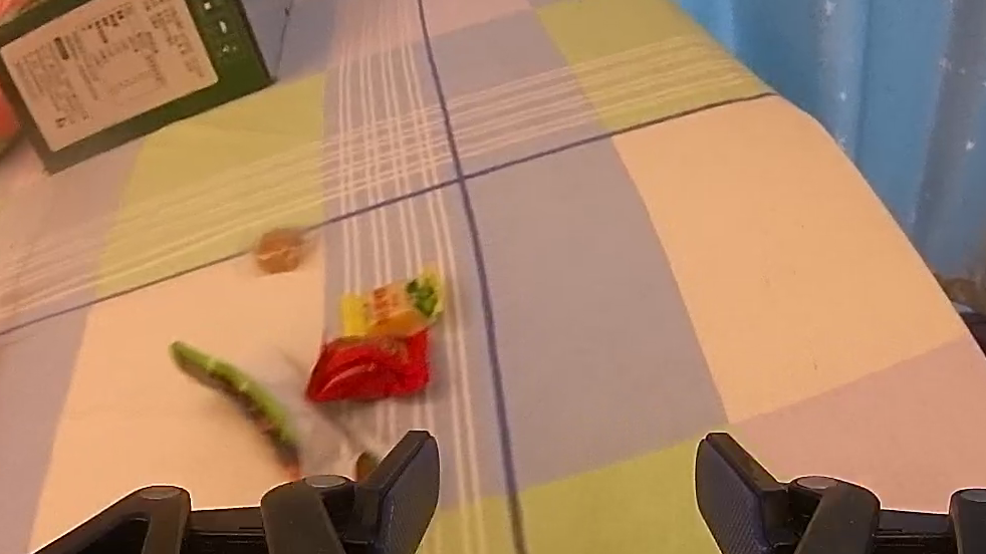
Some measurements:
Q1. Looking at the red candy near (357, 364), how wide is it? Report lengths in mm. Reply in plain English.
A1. It measures about 23 millimeters.

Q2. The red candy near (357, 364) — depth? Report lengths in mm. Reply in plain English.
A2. Its depth is about 276 millimeters.

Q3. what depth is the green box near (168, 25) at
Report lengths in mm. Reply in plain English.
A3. Around 445 millimeters.

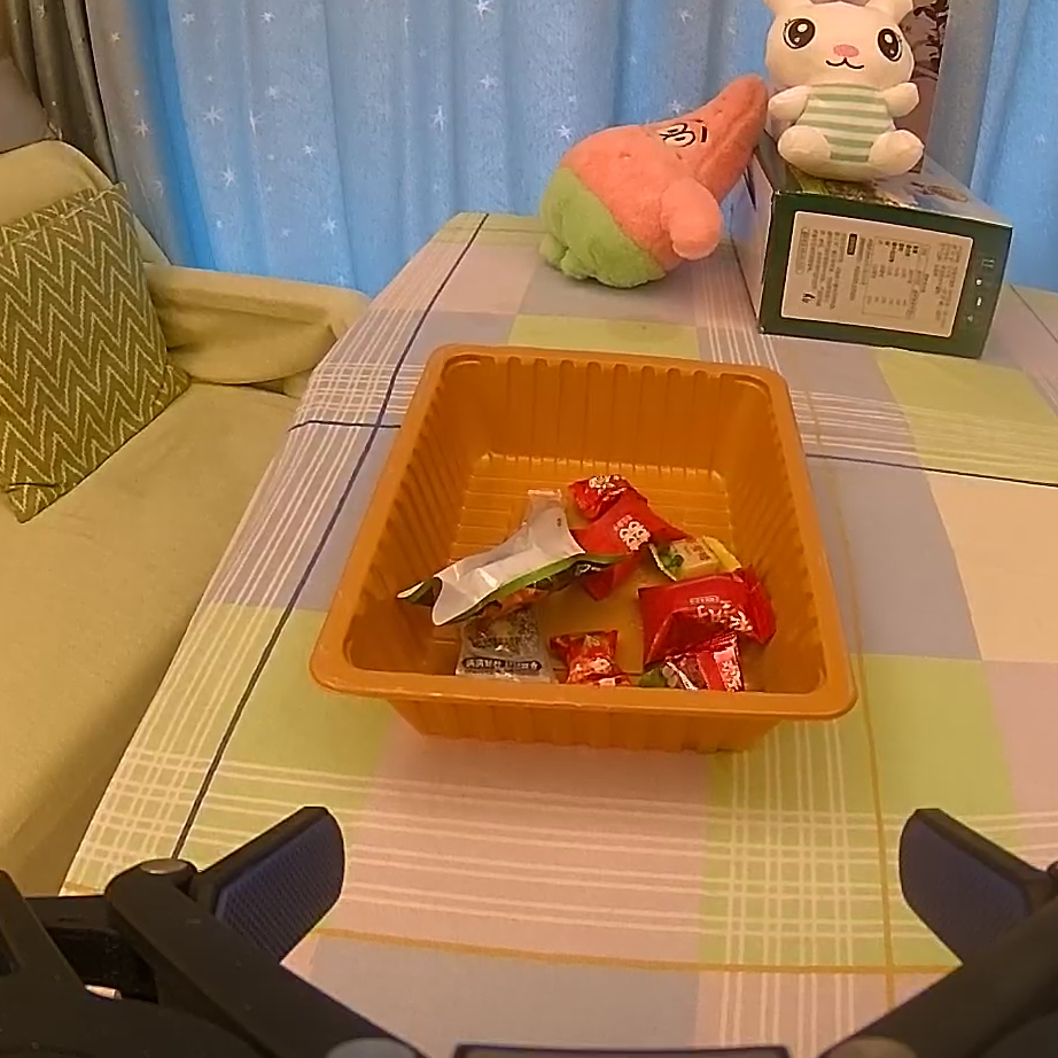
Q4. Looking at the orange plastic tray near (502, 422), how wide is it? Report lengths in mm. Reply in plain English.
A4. It measures about 215 millimeters.

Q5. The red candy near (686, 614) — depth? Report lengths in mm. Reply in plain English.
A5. Its depth is about 406 millimeters.

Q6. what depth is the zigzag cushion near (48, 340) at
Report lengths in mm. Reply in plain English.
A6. Around 949 millimeters.

